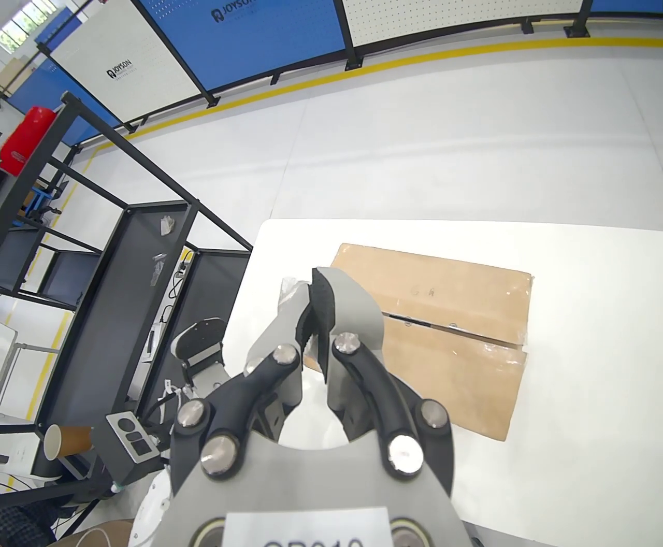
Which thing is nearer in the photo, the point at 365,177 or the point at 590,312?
the point at 590,312

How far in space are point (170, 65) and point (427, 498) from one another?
10.695 ft

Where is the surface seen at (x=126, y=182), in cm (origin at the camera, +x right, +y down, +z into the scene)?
(-203.7, -95.5, 246.0)

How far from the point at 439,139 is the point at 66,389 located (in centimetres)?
197.6

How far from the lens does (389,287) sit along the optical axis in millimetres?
418

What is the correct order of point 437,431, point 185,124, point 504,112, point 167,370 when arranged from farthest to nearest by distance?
point 185,124 → point 504,112 → point 167,370 → point 437,431

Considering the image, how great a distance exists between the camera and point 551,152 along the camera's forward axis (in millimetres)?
1187

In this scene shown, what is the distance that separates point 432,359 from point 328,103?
2114mm

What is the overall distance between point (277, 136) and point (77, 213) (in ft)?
8.288

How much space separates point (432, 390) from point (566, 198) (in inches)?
52.46

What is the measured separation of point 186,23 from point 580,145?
2846mm

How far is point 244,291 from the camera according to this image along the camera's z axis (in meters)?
0.732

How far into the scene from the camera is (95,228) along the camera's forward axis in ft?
7.793

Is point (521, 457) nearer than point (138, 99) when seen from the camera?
Yes

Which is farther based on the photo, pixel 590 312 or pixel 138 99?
pixel 138 99

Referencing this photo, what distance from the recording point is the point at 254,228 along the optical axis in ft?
5.411

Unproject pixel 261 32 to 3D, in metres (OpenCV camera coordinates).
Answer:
(-0.500, -1.909, 1.815)

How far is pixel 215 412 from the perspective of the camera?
0.071 meters

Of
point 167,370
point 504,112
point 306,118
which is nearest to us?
point 167,370

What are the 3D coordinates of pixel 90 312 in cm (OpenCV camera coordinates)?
(-73.9, 11.1, 76.2)

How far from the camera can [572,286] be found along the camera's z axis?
0.463 meters

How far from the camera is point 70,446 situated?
55.2 centimetres

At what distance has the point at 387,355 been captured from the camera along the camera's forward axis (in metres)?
0.382
